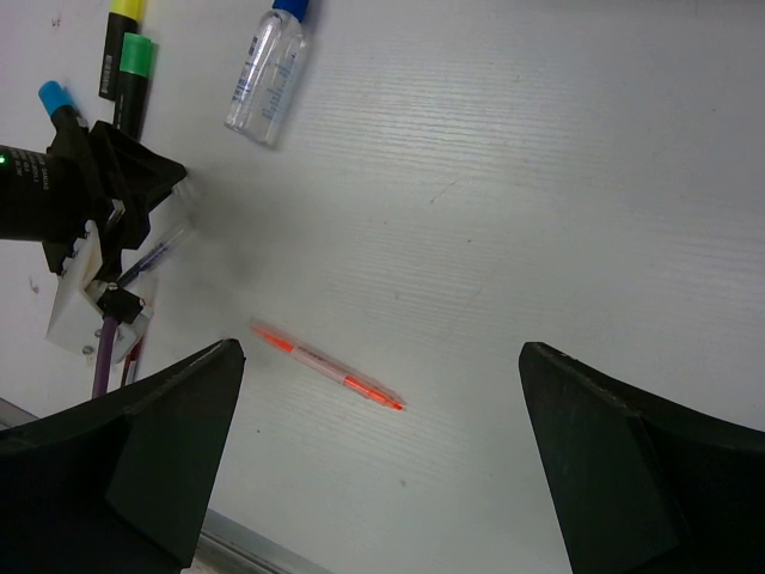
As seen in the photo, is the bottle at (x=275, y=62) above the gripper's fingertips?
Yes.

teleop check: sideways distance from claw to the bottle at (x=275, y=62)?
7.5 cm to the left or so.

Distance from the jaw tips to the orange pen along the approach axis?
Something like 10.8 cm.

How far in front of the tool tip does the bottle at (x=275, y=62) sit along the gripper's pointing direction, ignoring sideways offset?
25.5 cm along the approach axis.

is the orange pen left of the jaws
yes

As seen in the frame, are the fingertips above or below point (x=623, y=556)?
The fingertips appear above point (x=623, y=556) in the frame.

